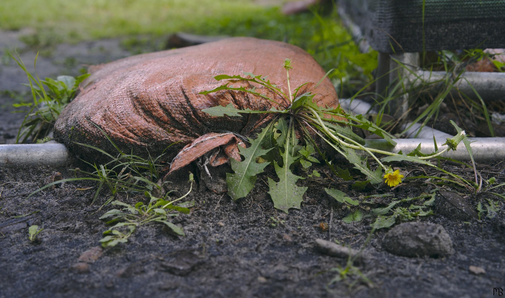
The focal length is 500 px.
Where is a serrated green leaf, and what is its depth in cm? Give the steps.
Location: (286, 181)
Endpoints: (286, 213), (288, 133)
Span in the image = √((288 - 286)² + (213 - 133)²) = 80 px
True span ≈ 11.1 cm
Distance from the camera = focal length · true span / span in the image = 500 · 11.1 / 80 = 69.4 cm
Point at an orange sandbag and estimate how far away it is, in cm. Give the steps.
Location: (176, 100)
Endpoints: (56, 124), (319, 65)
Span in the image = √((319 - 56)² + (124 - 65)²) = 270 px
True span ≈ 41.6 cm
Distance from the camera = focal length · true span / span in the image = 500 · 41.6 / 270 = 77.0 cm
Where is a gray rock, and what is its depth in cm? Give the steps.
Location: (418, 240)
Endpoints: (383, 239), (452, 241)
Span in the image = √((452 - 383)² + (241 - 239)²) = 69 px
True span ≈ 8.2 cm
Distance from the camera = focal length · true span / span in the image = 500 · 8.2 / 69 = 59.4 cm
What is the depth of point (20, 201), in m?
0.73
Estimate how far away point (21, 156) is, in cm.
78.9
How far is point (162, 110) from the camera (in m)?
0.74
